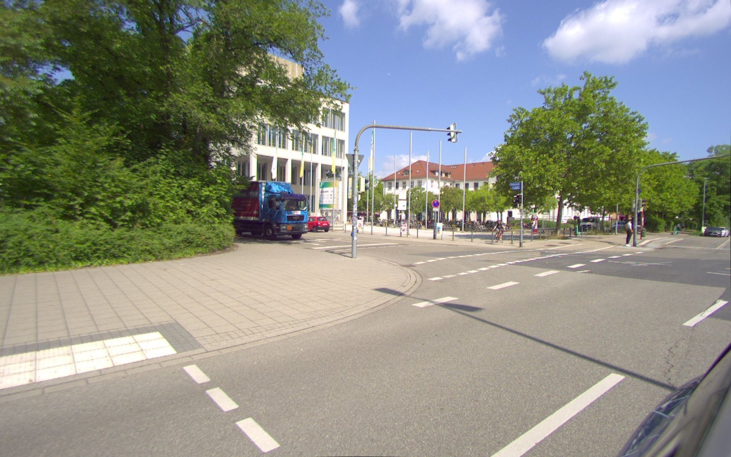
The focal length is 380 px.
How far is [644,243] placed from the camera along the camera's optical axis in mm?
27985

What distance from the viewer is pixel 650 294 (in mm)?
7941

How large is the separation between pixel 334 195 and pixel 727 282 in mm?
30975

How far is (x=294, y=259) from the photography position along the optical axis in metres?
13.1

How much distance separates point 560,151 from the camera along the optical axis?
87.4ft

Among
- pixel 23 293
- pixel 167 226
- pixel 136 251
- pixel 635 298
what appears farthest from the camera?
pixel 167 226

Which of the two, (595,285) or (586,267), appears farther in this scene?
(586,267)

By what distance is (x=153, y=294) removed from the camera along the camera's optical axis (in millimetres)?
6863

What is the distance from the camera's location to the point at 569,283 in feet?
30.7

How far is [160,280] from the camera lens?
8121 millimetres

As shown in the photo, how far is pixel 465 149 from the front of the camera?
45.5m

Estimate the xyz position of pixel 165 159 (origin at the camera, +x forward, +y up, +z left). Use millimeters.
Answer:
(15368, 2534, 7955)

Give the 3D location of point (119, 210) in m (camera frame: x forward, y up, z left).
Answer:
(10.57, 0.36, 6.75)

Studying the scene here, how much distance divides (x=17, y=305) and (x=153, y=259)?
506 cm

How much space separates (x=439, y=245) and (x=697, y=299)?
15479 millimetres

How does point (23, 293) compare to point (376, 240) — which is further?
point (376, 240)

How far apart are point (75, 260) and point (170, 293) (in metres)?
4.02

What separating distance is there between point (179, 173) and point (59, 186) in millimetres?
6181

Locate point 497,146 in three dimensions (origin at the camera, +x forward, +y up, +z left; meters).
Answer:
(33.18, 6.57, -12.02)

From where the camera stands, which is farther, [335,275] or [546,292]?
[335,275]

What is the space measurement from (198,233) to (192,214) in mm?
1719

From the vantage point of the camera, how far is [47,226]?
9.07m

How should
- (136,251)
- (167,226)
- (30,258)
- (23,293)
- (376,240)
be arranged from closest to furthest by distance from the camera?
(23,293) < (30,258) < (136,251) < (167,226) < (376,240)
